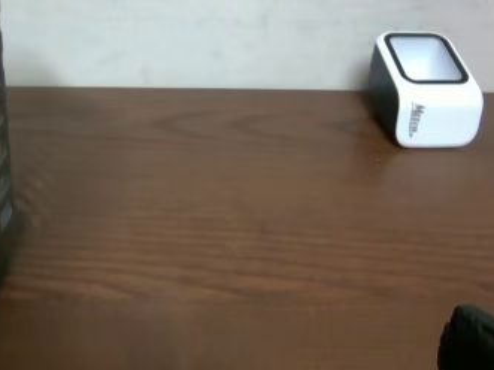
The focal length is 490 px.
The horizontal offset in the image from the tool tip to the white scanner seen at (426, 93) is 20.9cm to the right.
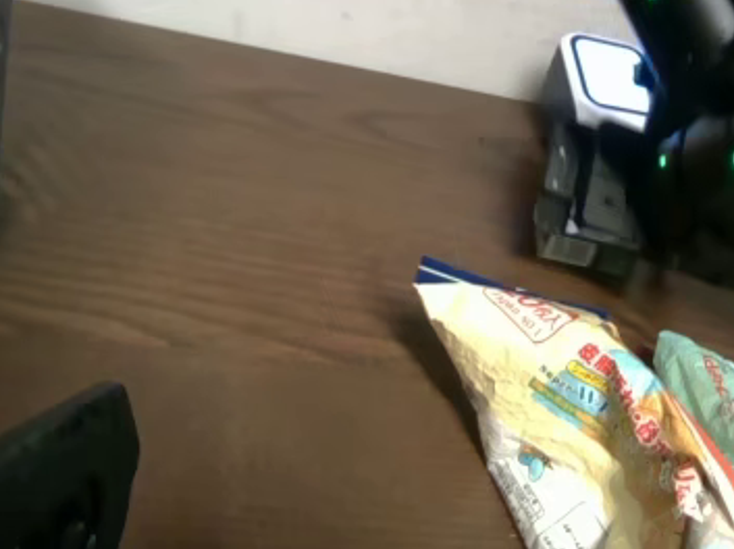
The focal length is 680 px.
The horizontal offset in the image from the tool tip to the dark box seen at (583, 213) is 6.8cm to the right.
